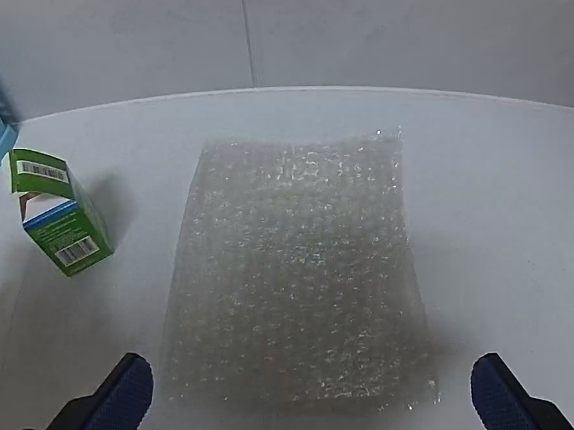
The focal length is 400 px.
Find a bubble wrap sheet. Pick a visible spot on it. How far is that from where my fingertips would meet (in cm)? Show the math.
Where the fingertips would meet: at (318, 359), depth ≈ 12.9 cm
Bubble wrap sheet: at (296, 298), depth ≈ 27.8 cm
Forward = object depth − fingertip depth = 27.8 − 12.9 = 14.9 cm
Right of the fingertips ≈ -1.4 cm
Down from the fingertips ≈ -0.2 cm
Total distance = √(forward² + right² + down²) = √(14.9² + (-1.4)² + (-0.2)²) = 15.0 cm
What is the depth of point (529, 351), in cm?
25.6
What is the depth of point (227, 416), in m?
0.238
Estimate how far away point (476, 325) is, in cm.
26.7
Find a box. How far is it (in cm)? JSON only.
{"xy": [60, 217], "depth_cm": 23.7}
